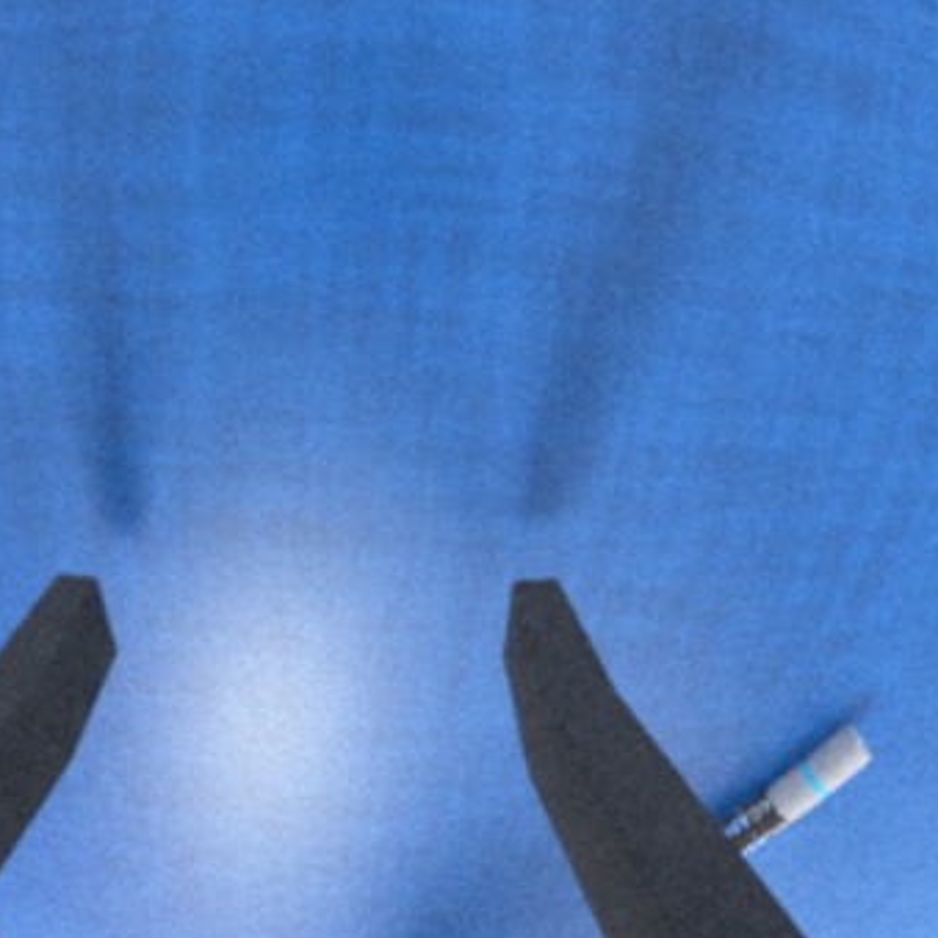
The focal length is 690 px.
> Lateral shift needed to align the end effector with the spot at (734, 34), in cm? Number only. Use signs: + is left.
-5.4
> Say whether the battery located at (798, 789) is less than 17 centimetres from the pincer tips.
Yes
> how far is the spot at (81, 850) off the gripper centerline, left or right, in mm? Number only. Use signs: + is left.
59
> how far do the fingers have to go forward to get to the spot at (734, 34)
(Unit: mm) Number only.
14
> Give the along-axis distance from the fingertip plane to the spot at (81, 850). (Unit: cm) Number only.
1.1
